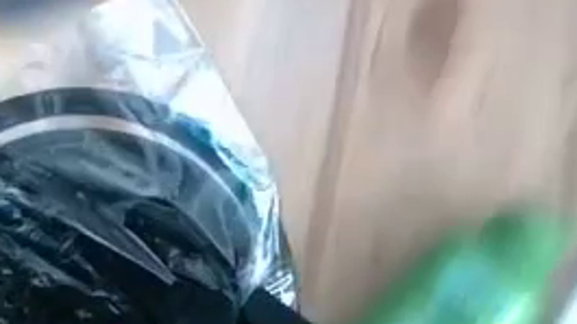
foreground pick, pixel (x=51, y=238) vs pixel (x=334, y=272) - Pixel (x=51, y=238).
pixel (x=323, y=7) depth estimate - 0.25m.
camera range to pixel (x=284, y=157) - 0.23m.
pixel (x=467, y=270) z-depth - 0.23m.
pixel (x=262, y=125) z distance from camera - 0.23m.
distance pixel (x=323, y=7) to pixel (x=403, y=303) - 0.10m.
